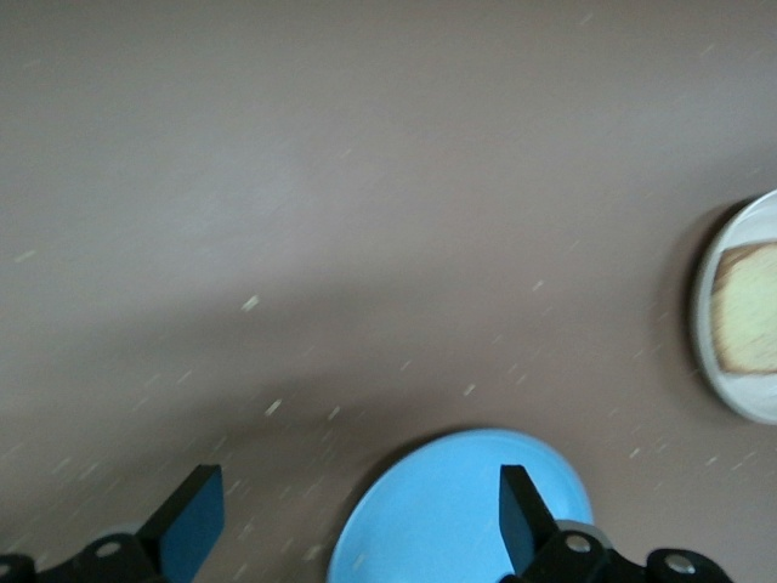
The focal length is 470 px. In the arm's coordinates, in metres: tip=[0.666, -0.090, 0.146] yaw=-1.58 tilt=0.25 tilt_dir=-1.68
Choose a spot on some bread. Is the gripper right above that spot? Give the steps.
Bread: pixel (747, 310)
Where the gripper would land: (320, 365)
Error right in the picture ≈ 0.359 m
Error up in the picture ≈ 0.018 m
Picture right, in the arm's axes = (cos(yaw), sin(yaw)) = (cos(-1.58), sin(-1.58)) = (-0.009, -1.000)
Picture up, in the arm's axes = (-sin(yaw), cos(yaw)) = (1.000, -0.009)
Move = error right * picture right + error up * picture up = 0.359 * (-0.009, -1.000) + 0.018 * (1.000, -0.009) = (0.015, -0.359) m
Goal = tip + move = (0.666, -0.090) + (0.015, -0.359) = (0.681, -0.449) m
Distance to move = sqrt(0.015^2 + (-0.359)^2) = 0.359 m
Lined up (within 0.02 m)? 0.359 >= 0.02, so no
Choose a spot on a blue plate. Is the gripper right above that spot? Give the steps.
Blue plate: pixel (460, 510)
Where the gripper would land: (320, 365)
Error right in the picture ≈ 0.097 m
Error up in the picture ≈ -0.116 m
Picture right, in the arm's axes = (cos(yaw), sin(yaw)) = (cos(-1.58), sin(-1.58)) = (-0.009, -1.000)
Picture up, in the arm's axes = (-sin(yaw), cos(yaw)) = (1.000, -0.009)
Move = error right * picture right + error up * picture up = 0.097 * (-0.009, -1.000) + (-0.116) * (1.000, -0.009) = (-0.117, -0.096) m
Goal = tip + move = (0.666, -0.090) + (-0.117, -0.096) = (0.549, -0.186) m
Distance to move = sqrt((-0.117)^2 + (-0.096)^2) = 0.151 m
Lined up (within 0.02 m)? 0.151 >= 0.02, so no
